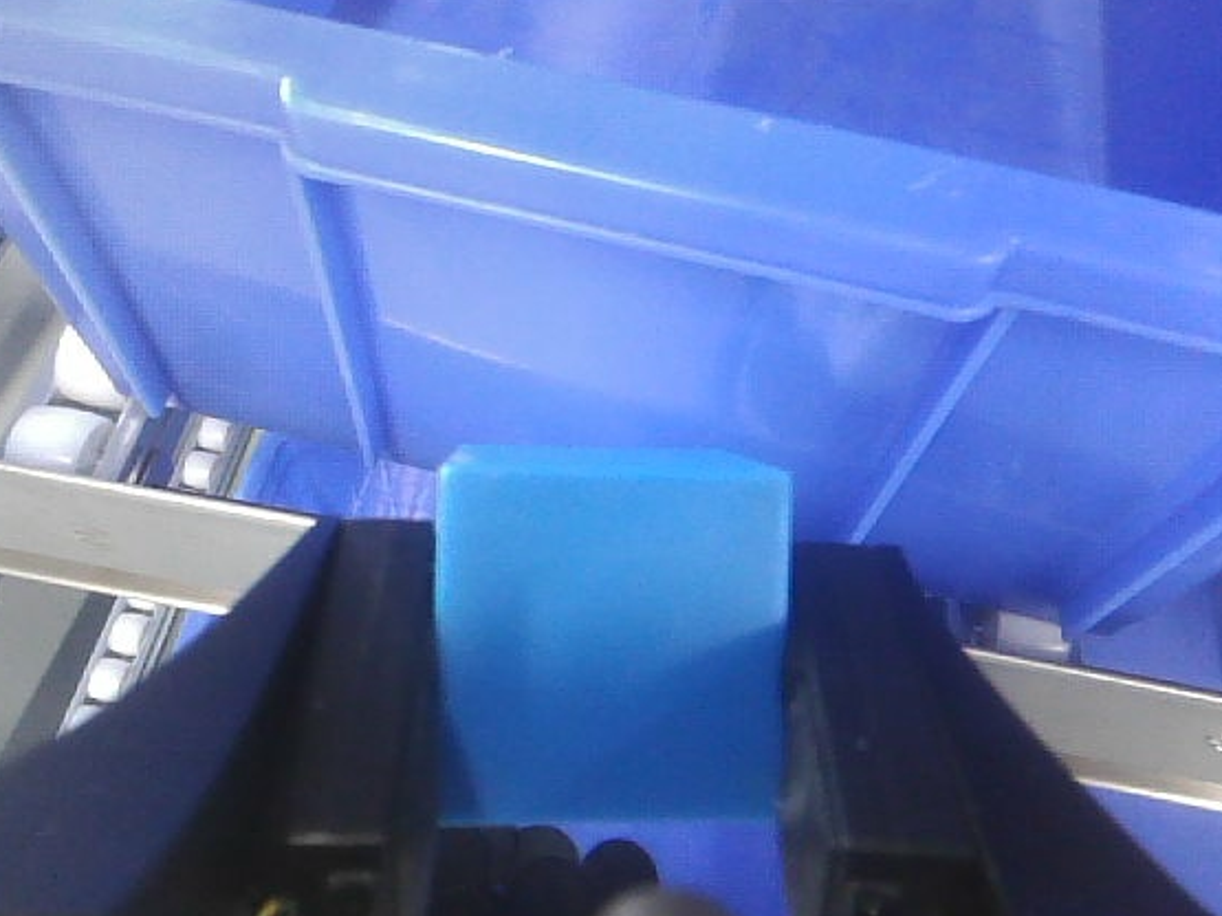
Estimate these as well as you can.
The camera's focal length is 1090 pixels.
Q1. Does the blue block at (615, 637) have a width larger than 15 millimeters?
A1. yes

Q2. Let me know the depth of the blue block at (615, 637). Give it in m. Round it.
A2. 0.10 meters

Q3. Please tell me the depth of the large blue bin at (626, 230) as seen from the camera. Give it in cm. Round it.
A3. 18 centimeters

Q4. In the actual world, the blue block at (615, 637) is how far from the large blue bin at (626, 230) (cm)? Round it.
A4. 9 centimeters

